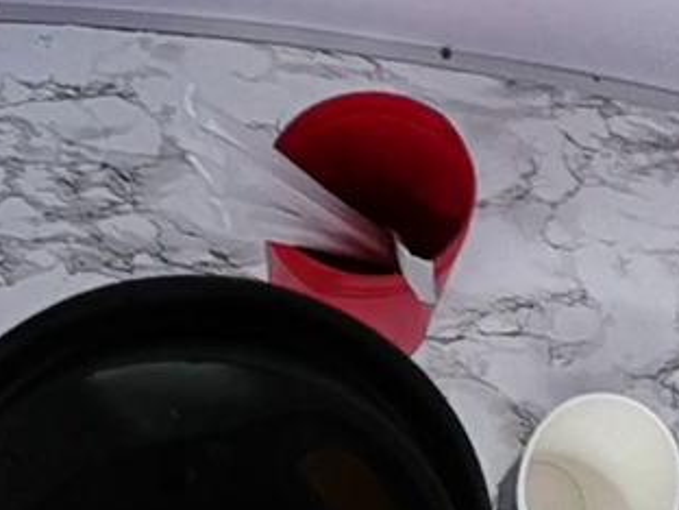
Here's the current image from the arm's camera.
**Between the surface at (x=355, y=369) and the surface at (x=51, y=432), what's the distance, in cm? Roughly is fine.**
Looks like 4 cm.

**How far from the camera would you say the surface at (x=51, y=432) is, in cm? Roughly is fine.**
Around 9 cm.

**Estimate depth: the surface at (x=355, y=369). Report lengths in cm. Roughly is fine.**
It's about 10 cm away.

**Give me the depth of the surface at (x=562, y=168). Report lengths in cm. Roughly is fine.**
Estimated at 55 cm.

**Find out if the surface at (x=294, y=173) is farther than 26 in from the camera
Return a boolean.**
false

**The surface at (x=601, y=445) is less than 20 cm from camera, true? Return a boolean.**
false

